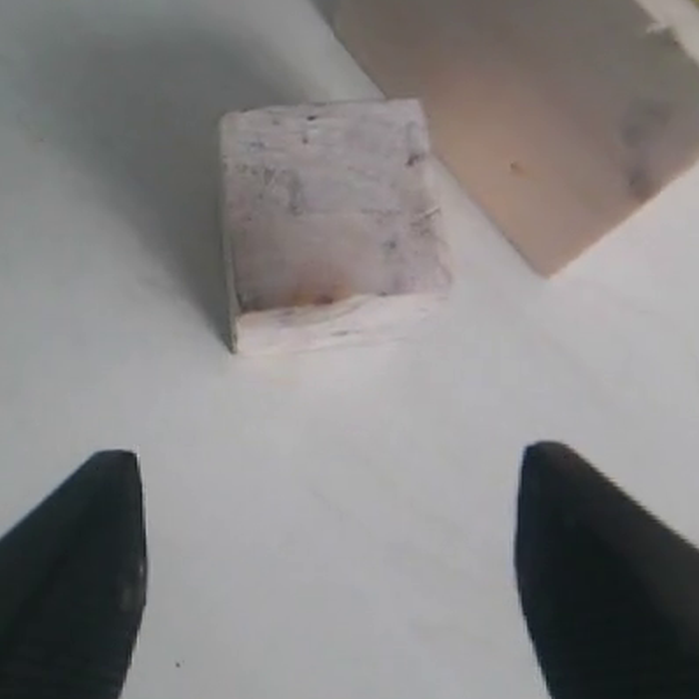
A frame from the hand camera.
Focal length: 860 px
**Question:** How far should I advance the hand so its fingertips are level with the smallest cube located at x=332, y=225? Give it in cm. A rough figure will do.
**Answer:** 5 centimeters or so.

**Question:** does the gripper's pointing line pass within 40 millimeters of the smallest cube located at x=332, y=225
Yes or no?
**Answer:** yes

